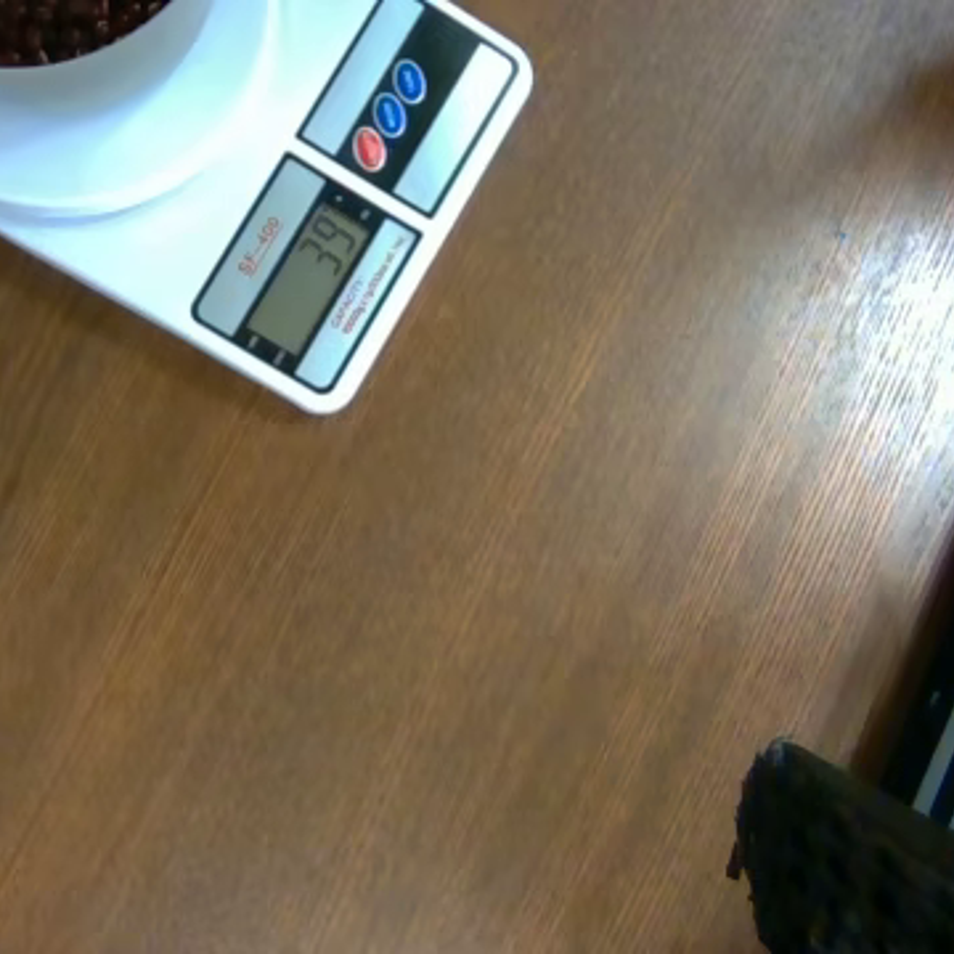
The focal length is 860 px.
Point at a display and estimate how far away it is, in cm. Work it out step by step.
Pixel: (332, 242)
Opposite edges: (271, 341), (346, 219)
Span in the image = sqrt((346 - 271)^2 + (341 - 219)^2) = 143 px
True span ≈ 5.1 cm
Distance = focal length * true span / span in the image = 860 * 5.1 / 143 = 30.7 cm
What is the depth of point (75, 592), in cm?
30.6
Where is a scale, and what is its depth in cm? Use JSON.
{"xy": [231, 168], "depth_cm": 29.7}
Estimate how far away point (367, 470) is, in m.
0.31
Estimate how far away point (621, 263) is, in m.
0.32
